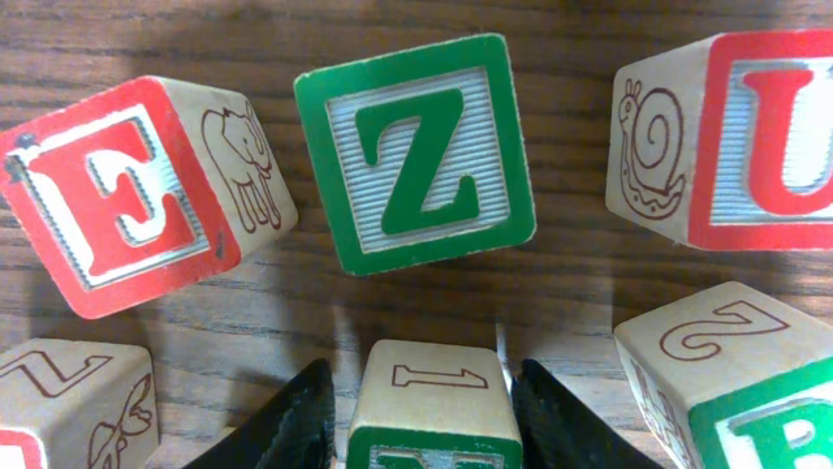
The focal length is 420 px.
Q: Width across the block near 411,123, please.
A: 0.029 meters
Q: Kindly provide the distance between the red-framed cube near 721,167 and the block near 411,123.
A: 0.044 meters
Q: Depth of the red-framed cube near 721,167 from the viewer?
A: 0.059 meters
